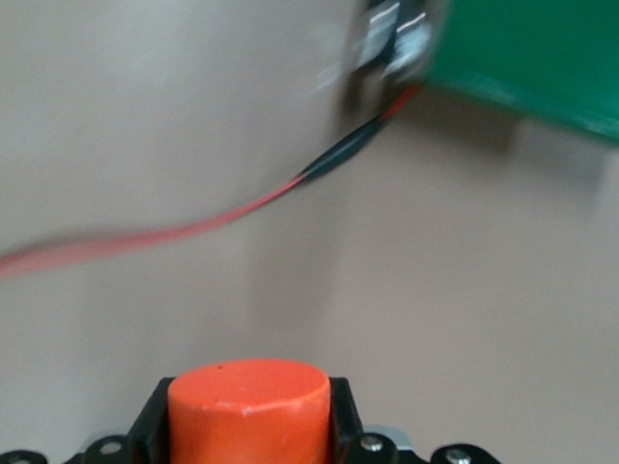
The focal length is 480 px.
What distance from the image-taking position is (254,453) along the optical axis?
119mm

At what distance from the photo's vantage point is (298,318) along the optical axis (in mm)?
277

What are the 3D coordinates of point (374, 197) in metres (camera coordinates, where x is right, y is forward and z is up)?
(0.037, 0.283, 0.020)

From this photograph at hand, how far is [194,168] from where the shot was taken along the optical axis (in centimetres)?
25.5

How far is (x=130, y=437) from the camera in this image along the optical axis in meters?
0.120

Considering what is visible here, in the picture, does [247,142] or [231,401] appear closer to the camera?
[231,401]

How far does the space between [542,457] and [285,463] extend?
0.279 meters

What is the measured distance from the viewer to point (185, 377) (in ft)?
0.475

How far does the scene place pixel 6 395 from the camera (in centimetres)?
24.0

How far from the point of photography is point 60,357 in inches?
9.66

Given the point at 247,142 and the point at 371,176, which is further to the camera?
the point at 371,176

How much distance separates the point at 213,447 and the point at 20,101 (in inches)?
7.94

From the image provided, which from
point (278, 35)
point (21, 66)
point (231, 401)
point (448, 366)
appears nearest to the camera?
point (231, 401)

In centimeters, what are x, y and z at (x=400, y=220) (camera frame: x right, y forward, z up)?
(5.3, 28.8, 0.7)

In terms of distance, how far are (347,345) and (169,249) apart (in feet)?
0.386

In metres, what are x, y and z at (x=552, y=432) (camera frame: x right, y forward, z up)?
(0.162, 0.330, -0.134)

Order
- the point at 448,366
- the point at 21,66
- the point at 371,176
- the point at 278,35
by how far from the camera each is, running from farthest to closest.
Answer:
the point at 448,366 → the point at 371,176 → the point at 278,35 → the point at 21,66

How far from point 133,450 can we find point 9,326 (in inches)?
6.58

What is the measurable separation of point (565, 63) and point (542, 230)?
4.68 inches

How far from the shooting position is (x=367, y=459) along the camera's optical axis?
10.9 cm

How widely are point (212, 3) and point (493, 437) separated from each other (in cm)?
31.4

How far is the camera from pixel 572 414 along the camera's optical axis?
333 mm
